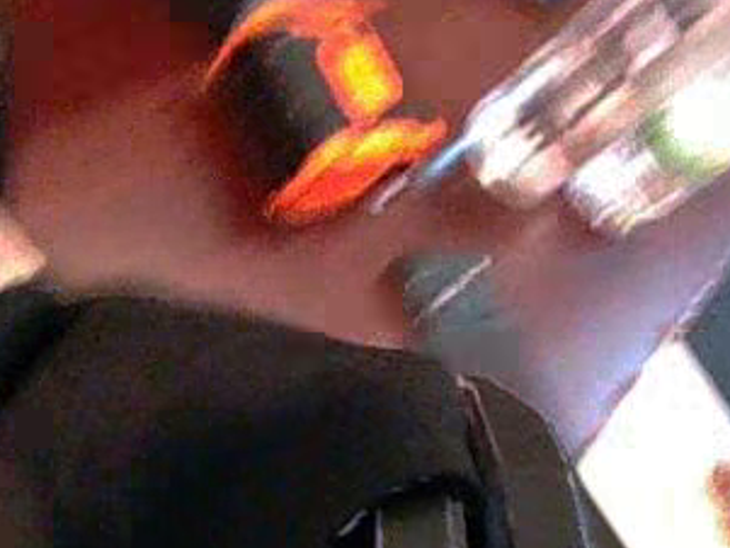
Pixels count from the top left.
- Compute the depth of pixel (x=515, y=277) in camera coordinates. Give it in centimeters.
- It's about 49.9 centimeters away.
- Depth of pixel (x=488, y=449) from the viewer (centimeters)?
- 8.2 centimeters or so.
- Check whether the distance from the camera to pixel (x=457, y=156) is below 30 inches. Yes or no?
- yes
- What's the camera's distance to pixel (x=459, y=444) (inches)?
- Its depth is about 3.1 inches.
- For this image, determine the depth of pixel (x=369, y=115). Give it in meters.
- Approximately 0.423 meters.
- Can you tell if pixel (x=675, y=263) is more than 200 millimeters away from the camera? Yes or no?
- yes
